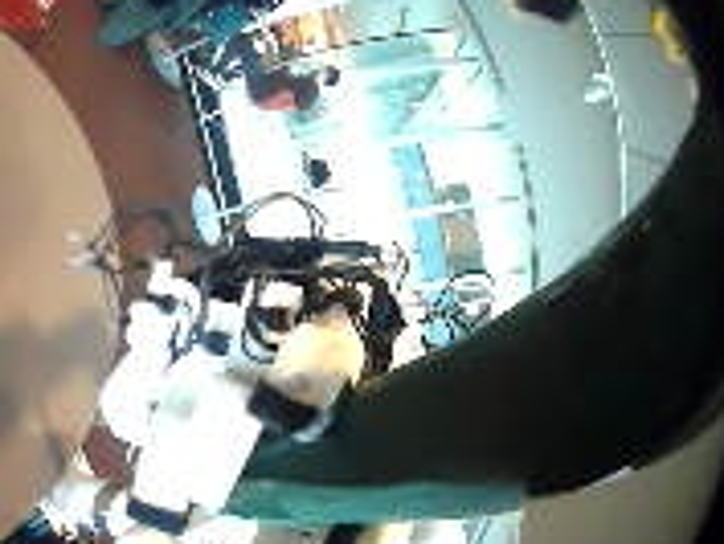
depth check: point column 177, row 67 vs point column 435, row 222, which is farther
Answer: point column 435, row 222
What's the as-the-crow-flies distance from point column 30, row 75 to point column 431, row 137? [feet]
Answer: 14.7
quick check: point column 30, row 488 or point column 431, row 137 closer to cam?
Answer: point column 30, row 488
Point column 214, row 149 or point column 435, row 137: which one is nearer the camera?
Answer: point column 214, row 149
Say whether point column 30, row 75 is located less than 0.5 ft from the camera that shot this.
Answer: No
